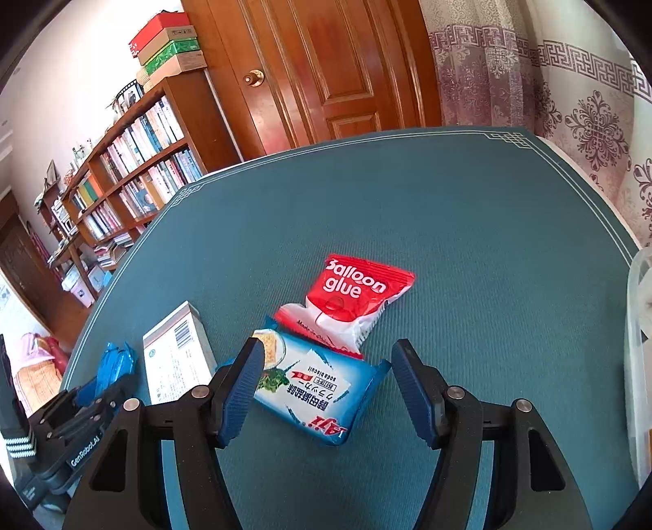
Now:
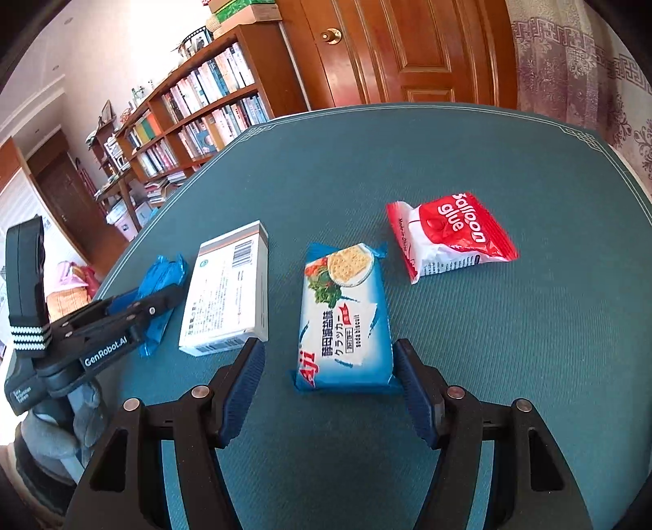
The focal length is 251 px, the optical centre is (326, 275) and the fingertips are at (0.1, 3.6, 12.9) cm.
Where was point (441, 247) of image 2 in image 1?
[359, 321]
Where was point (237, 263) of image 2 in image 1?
[181, 343]
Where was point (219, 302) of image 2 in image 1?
[179, 382]
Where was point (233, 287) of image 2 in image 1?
[186, 365]
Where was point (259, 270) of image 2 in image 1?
[202, 345]
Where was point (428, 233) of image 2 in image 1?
[336, 317]
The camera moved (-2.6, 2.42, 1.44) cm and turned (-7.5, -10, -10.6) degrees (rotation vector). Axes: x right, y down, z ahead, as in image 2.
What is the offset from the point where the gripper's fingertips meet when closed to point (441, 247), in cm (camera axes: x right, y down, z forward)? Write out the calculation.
Same point in image 1: (359, 321)
Lens distortion: too large to triangulate
Depth by eye ≈ 12.5 cm
Right of the camera ≈ 6.2 cm
Down from the camera ≈ -1.5 cm
From the fingertips = (right, down, depth) - fingertips = (6.2, -1.5, 12.5) - (0.1, 3.6, 12.9) = (6.1, -5.1, -0.4) cm
Between the fingers? no
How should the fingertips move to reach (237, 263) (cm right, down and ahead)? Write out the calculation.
Same point in image 1: (181, 343)
Lens distortion: too large to triangulate
Depth by eye ≈ 17.3 cm
Right of the camera ≈ -6.4 cm
Down from the camera ≈ -0.9 cm
From the fingertips = (right, down, depth) - fingertips = (-6.4, -0.9, 17.3) - (0.1, 3.6, 12.9) = (-6.5, -4.5, 4.4) cm
Between the fingers? no
